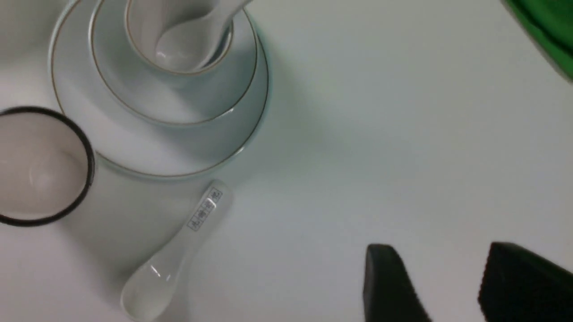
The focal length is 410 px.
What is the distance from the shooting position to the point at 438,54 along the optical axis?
456 mm

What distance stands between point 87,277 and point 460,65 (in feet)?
1.422

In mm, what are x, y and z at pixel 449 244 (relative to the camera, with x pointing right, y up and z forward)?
(165, -82, 436)

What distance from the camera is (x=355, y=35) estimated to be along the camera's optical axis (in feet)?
1.404

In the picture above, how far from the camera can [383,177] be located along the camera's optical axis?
423 mm

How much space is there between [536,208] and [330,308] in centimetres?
27.5

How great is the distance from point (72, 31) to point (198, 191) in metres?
0.168

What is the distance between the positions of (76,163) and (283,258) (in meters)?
0.198

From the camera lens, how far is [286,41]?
40.6 centimetres

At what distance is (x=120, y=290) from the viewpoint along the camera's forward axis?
342 millimetres

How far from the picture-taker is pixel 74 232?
0.337 m

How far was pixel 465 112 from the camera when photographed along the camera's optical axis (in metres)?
0.460

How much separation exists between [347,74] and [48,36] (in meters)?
0.274

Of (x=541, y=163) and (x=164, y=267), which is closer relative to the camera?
(x=164, y=267)

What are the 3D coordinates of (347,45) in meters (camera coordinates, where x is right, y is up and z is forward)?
(0.054, 0.129, 0.424)

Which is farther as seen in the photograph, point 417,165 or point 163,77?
point 417,165

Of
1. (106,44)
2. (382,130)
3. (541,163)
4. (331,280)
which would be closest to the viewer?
(106,44)

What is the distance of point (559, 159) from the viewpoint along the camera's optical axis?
1.613ft

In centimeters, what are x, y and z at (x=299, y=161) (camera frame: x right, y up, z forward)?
(0.5, 0.7, 39.8)

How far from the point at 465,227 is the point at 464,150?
3.37 inches

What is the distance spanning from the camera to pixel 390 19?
0.442 meters

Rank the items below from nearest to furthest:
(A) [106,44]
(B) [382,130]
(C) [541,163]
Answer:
(A) [106,44]
(B) [382,130]
(C) [541,163]

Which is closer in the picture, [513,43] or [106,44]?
[106,44]
